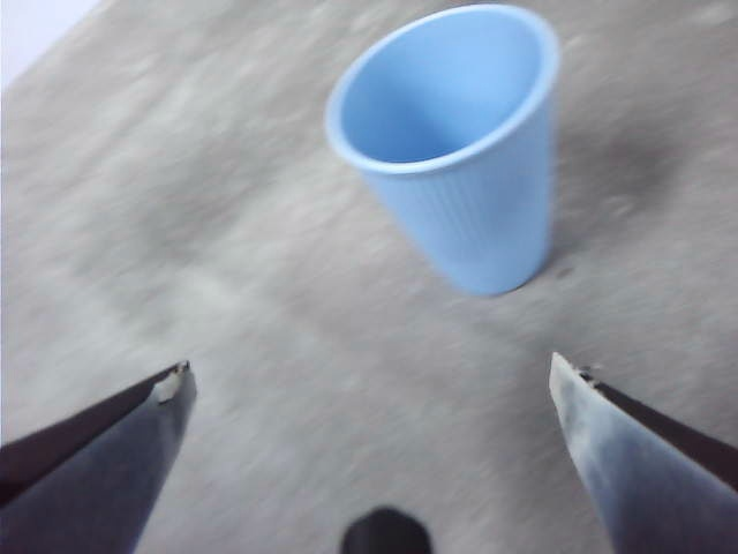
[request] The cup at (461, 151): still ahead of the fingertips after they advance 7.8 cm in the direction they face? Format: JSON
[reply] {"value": false}
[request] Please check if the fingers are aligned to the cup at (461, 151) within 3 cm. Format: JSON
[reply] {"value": false}
